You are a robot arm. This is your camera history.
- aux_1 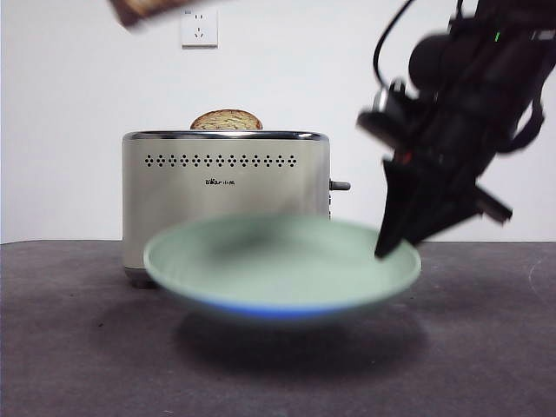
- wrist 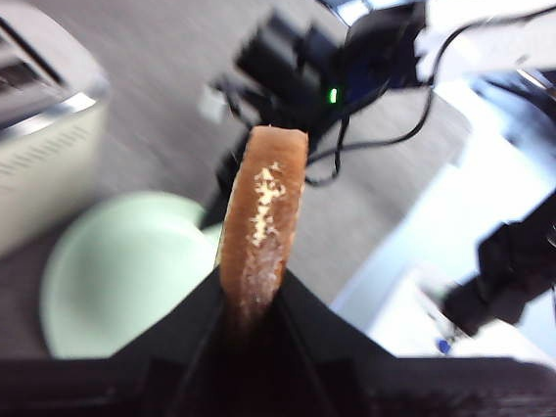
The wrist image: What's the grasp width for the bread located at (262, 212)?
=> 0.016 m
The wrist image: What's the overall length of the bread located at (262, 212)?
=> 0.054 m
